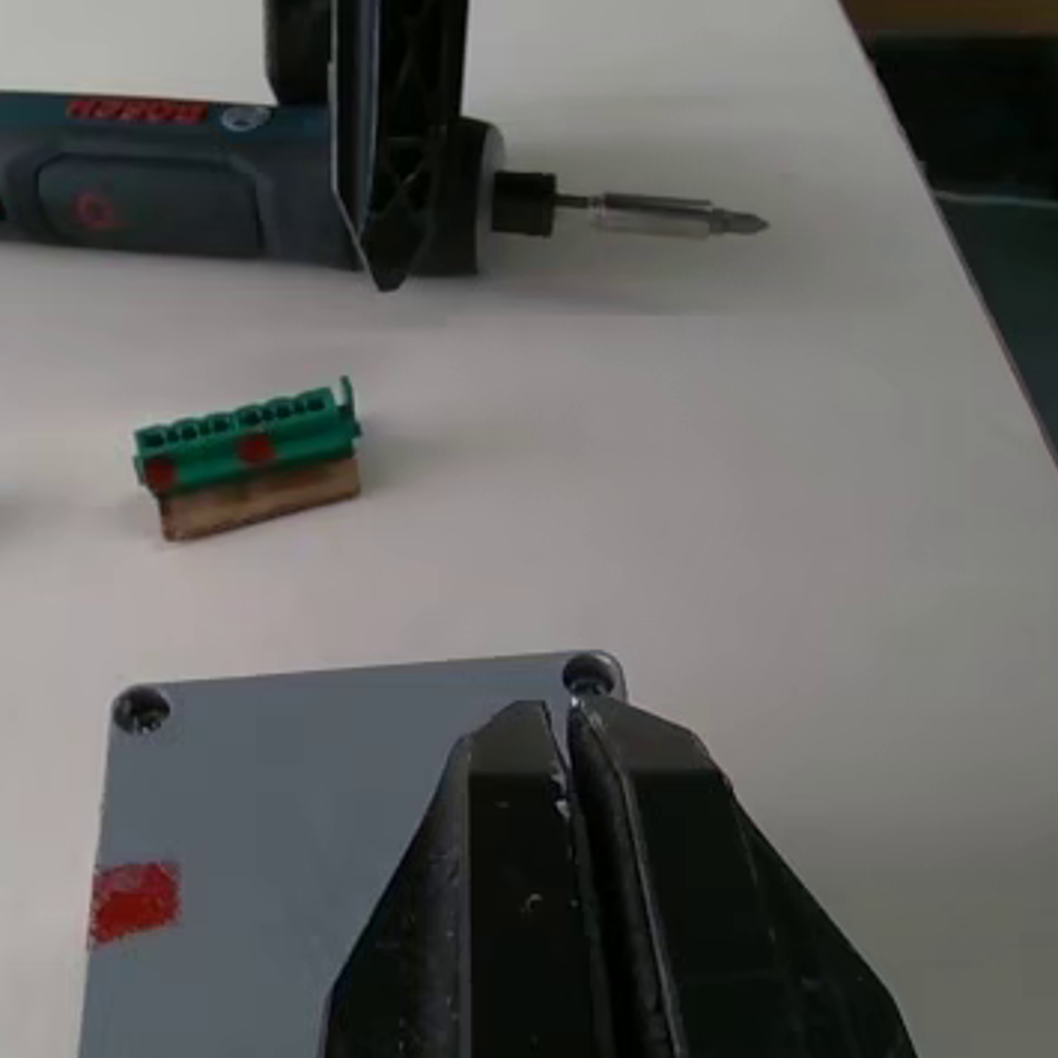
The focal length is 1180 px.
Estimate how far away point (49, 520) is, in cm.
25.9
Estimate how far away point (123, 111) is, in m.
0.29
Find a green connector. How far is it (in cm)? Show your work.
Position in the image: (192, 454)
Edges: (139, 469), (353, 414)
Apparent size = √((353 - 139)² + (469 - 414)²) = 221 px
True size ≈ 4.7 cm
Distance = focal length × true size / apparent size = 1180 × 4.7 / 221 = 25.1 cm
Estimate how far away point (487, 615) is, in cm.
24.2
